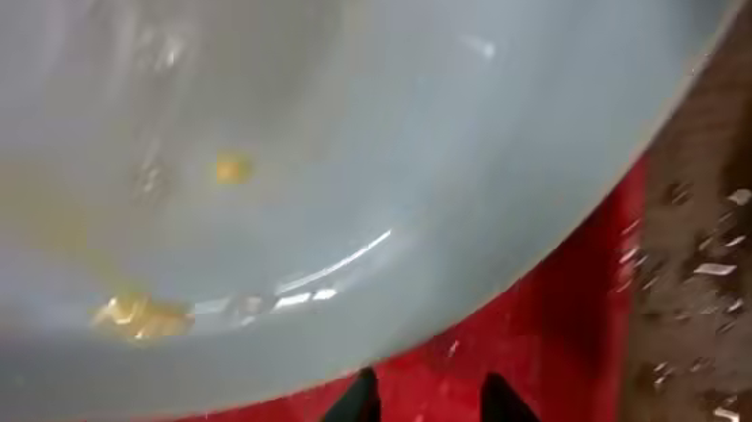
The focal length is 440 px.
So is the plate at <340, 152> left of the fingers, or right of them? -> The plate at <340, 152>? left.
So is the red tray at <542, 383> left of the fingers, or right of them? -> The red tray at <542, 383>? right.
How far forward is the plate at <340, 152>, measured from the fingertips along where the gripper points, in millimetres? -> 21 millimetres.
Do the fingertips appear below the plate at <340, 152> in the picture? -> Yes.
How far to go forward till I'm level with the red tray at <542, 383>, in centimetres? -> Around 2.0 centimetres forward.
